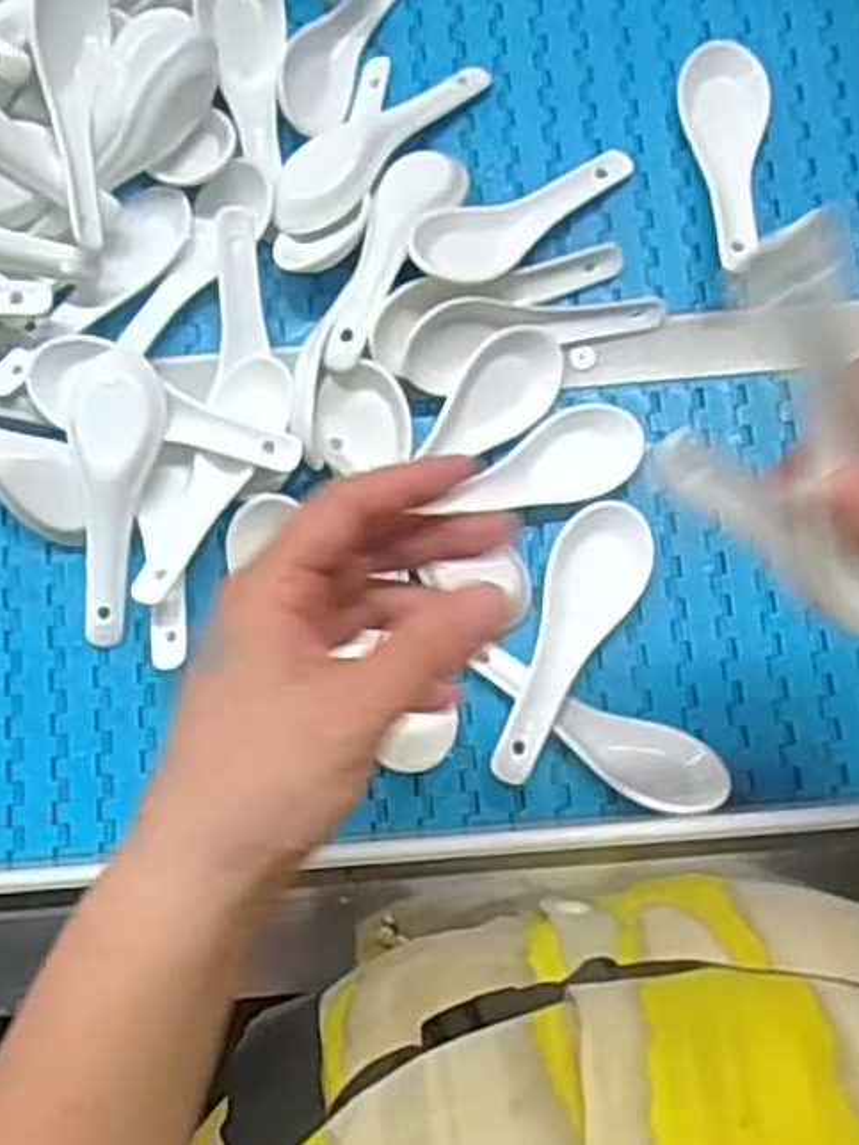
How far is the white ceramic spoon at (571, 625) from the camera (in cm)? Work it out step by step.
Edges: (646, 520), (492, 771)
Physical size parallel to the image plane ≈ 12.4 cm
Size in pixels = √((646 - 492)² + (771 - 520)²) = 294 px
Focal length ≈ 1140 px
Distance = focal length · physical size / size in pixels = 1140 · 12.4 / 294 = 48.1 cm
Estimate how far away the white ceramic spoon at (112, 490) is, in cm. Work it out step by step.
Edges: (116, 348), (116, 645)
Physical size parallel to the image plane ≈ 12.8 cm
Size in pixels = 645 - 348 = 297 px
Distance = focal length · physical size / size in pixels = 1140 · 12.8 / 297 = 49.1 cm
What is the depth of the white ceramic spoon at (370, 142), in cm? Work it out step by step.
Edges: (285, 234), (470, 67)
Physical size parallel to the image plane ≈ 11.6 cm
Size in pixels = √((470 - 285)² + (234 - 67)²) = 249 px
Distance = focal length · physical size / size in pixels = 1140 · 11.6 / 249 = 53.1 cm
